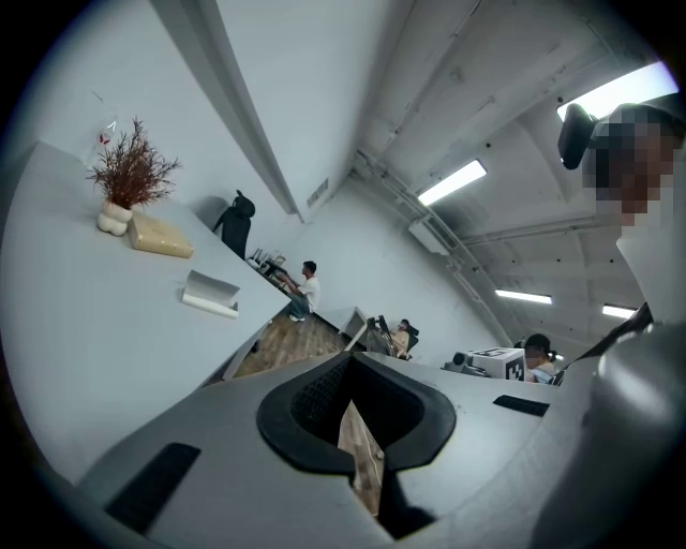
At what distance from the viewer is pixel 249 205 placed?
120.5 centimetres

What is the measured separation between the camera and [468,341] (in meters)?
3.941

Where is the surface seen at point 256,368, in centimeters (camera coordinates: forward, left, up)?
(115.9, 77.5, -81.4)

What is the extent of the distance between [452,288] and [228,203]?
4737 millimetres

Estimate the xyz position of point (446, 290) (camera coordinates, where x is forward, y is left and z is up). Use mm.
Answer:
(3777, -2525, -439)

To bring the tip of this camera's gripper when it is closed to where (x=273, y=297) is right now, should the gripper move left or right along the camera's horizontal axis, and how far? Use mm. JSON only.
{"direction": "left", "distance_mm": 384}

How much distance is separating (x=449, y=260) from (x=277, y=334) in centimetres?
365.9

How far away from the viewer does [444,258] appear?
12.253 feet

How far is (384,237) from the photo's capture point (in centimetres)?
350.7

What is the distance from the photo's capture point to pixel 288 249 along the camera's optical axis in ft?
10.640

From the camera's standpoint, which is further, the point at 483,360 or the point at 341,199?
the point at 341,199

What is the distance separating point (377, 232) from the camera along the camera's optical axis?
11.426ft

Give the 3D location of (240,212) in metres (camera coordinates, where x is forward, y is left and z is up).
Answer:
(1.123, 0.861, 0.484)

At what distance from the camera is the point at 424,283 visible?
3.682 metres

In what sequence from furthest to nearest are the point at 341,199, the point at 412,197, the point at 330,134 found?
the point at 341,199 → the point at 412,197 → the point at 330,134

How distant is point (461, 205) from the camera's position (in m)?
2.422

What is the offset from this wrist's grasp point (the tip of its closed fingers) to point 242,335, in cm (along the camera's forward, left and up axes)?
(26.9, 29.2, -11.5)

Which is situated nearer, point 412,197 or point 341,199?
point 412,197

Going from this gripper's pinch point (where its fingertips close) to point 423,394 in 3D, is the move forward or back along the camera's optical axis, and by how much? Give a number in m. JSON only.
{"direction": "back", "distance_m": 0.054}

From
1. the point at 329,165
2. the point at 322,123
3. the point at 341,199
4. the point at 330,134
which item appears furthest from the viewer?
the point at 341,199

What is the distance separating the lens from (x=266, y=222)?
2.091 m

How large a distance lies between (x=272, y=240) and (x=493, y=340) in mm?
7003

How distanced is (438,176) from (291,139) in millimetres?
2228

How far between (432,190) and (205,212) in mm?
2643

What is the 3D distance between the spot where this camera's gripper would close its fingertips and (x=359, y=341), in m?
3.791

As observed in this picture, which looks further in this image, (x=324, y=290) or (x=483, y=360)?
(x=324, y=290)

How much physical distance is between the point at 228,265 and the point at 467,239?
3919mm
